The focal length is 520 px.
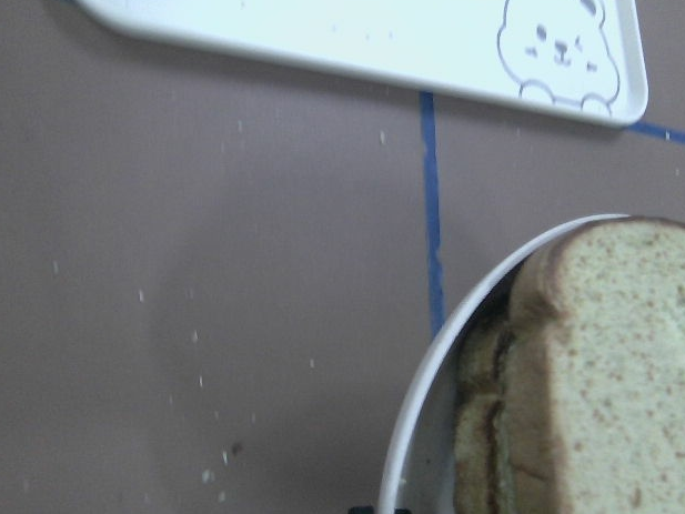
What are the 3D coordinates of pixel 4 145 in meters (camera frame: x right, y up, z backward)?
(-0.139, 0.046, -0.213)

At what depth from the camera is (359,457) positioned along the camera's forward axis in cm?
25.4

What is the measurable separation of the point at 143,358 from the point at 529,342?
160 mm

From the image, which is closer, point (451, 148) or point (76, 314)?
point (76, 314)

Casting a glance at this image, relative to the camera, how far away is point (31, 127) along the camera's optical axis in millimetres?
218

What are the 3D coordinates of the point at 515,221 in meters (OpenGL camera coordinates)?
(0.107, 0.022, -0.319)

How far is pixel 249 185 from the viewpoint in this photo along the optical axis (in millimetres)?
253

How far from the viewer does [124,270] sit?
0.22 meters

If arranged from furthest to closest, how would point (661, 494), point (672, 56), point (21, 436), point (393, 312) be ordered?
1. point (672, 56)
2. point (393, 312)
3. point (21, 436)
4. point (661, 494)

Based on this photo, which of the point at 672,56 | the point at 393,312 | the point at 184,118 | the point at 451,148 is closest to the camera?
the point at 184,118

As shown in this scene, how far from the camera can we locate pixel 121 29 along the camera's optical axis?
23.8 centimetres

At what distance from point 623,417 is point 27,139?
0.24 metres

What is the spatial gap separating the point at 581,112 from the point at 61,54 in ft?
1.03

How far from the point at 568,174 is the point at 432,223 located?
0.388 ft

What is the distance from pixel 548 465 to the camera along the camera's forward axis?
12.4 centimetres

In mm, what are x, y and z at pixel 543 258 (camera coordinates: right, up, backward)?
(55, 0, -141)

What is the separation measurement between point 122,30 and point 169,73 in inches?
1.06

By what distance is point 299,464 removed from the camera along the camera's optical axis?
242 mm

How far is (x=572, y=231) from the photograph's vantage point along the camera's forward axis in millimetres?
143

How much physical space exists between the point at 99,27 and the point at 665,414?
26.3cm

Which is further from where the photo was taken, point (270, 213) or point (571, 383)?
point (270, 213)

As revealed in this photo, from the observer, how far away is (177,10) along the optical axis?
248mm

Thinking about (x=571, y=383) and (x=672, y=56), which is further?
(x=672, y=56)
